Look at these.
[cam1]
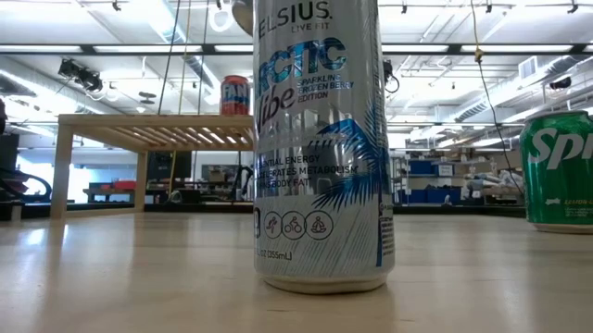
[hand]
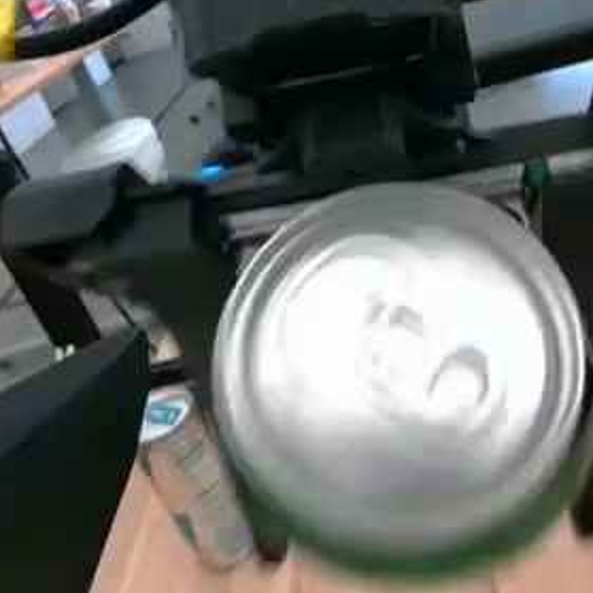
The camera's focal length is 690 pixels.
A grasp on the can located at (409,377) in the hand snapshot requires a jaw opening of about five centimetres.
